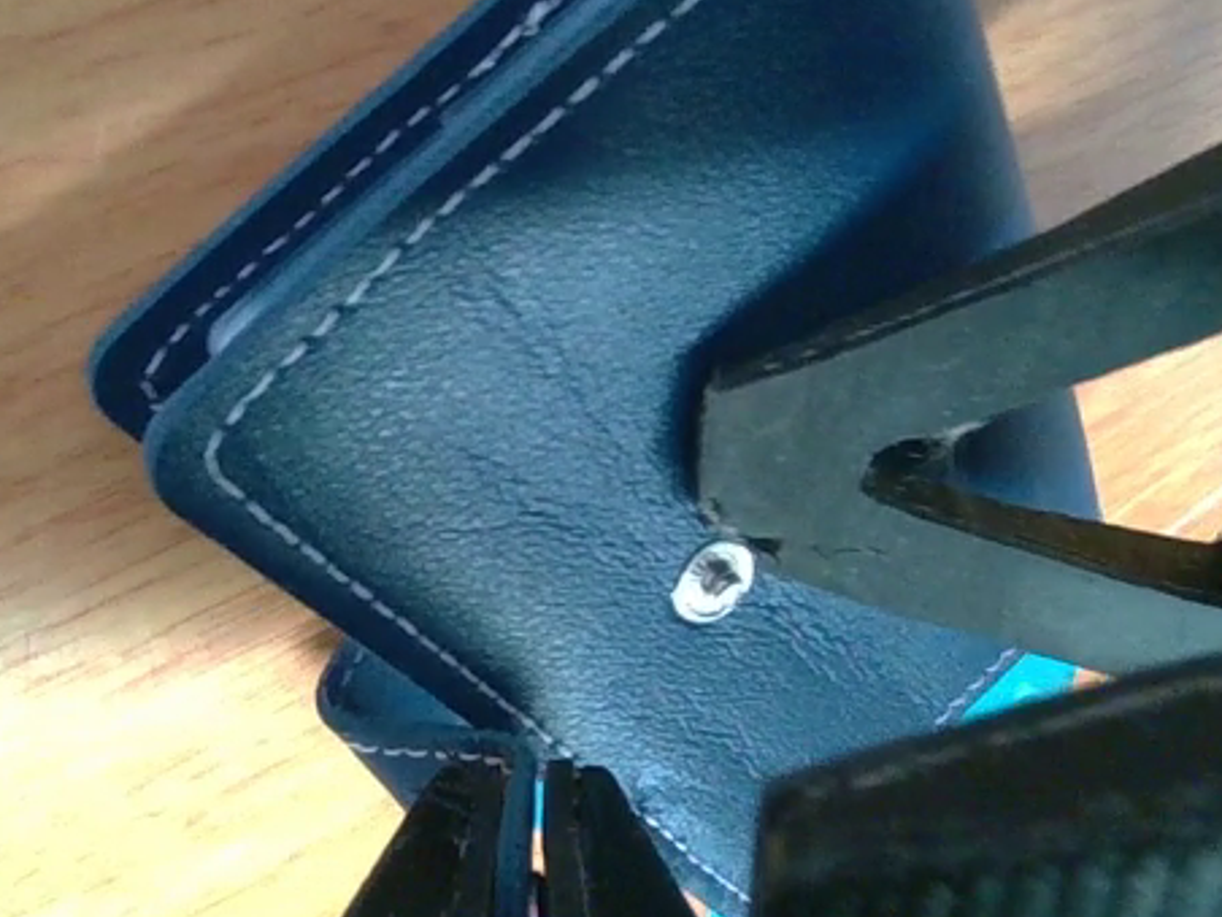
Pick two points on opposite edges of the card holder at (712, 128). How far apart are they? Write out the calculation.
True size: about 8.5 cm
Edges: (324, 710), (1002, 117)
Size in pixels = sqrt((1002 - 324)^2 + (710 - 117)^2) = 901 px
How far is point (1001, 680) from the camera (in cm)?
13.5
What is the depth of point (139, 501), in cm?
9.0
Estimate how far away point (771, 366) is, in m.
0.087
